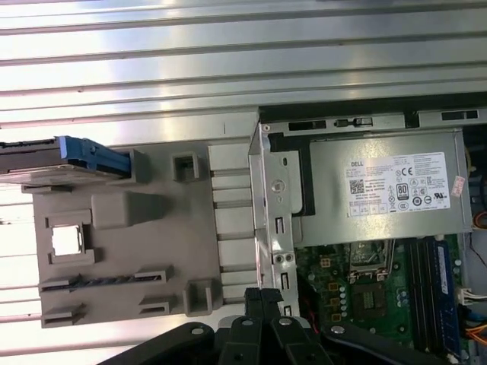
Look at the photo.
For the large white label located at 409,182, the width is 4.2 centimeters.
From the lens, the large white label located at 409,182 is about 22.3 centimeters away.
